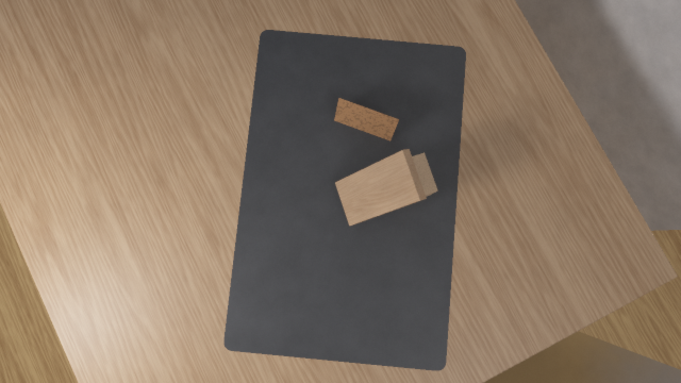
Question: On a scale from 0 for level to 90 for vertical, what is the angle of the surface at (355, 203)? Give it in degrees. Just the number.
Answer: 47

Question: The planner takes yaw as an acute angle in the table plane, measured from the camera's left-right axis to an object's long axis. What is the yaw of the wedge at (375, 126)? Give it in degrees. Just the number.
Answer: 20

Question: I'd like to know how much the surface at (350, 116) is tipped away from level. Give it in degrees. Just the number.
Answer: 66

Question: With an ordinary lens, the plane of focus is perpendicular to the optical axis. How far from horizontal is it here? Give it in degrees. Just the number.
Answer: 6

